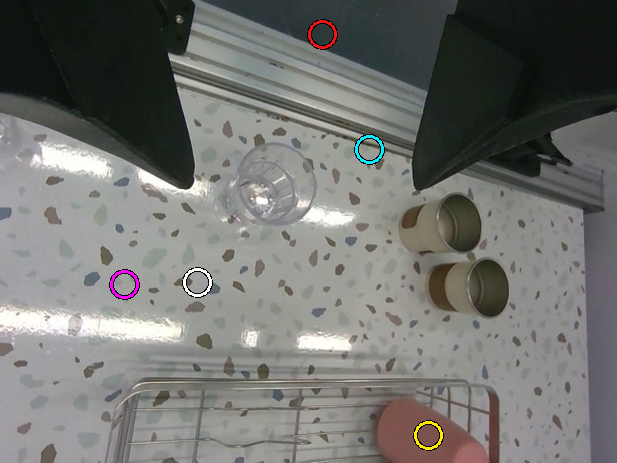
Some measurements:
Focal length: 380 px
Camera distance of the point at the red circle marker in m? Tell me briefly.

Its depth is about 0.523 metres.

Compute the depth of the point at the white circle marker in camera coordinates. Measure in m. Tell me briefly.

It's roughly 0.420 metres from the lens.

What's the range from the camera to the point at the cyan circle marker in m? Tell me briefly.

The camera is 0.536 metres from the point at the cyan circle marker.

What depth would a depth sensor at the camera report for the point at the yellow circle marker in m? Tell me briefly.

Estimated at 0.398 metres.

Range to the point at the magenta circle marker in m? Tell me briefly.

Around 0.391 metres.

